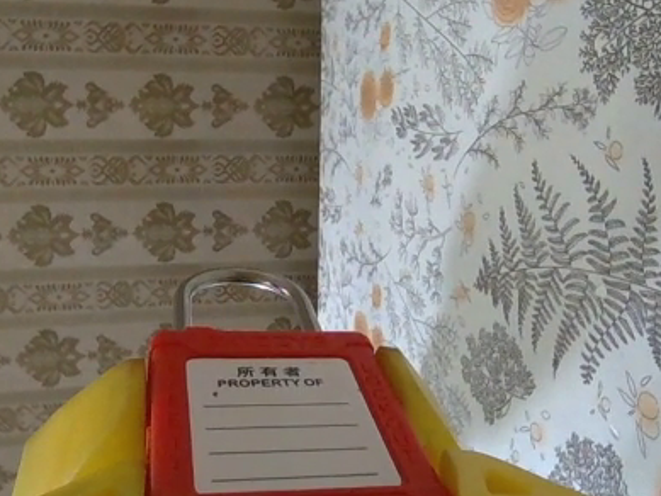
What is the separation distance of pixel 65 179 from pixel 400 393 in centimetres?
67.3

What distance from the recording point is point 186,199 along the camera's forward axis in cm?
74.3

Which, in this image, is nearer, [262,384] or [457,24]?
[262,384]

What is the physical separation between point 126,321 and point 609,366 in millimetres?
586

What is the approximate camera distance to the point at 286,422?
0.092 meters

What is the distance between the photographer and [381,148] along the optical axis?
521 millimetres

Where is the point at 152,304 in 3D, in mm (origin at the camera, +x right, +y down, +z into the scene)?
(-206, 66, 755)

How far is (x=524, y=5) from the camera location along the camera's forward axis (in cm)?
32.8

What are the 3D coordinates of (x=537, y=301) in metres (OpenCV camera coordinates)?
(0.100, 0.026, 0.329)

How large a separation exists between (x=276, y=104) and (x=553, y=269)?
496 mm

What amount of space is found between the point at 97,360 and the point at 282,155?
0.319 m

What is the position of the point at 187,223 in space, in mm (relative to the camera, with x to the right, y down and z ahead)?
(-163, -28, 748)

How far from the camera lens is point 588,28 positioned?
0.930 ft

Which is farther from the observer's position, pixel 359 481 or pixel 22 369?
pixel 22 369

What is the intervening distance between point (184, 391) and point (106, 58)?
672mm

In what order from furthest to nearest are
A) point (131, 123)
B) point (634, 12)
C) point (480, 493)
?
point (131, 123)
point (634, 12)
point (480, 493)

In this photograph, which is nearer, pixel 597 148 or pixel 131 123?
pixel 597 148

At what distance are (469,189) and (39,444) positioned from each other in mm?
313

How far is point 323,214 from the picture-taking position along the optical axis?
685mm

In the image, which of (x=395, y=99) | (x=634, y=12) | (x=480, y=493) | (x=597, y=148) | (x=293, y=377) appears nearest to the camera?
(x=480, y=493)

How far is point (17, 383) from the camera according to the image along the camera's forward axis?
72.8cm

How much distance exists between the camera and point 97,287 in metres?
0.734

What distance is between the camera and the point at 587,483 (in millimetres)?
298
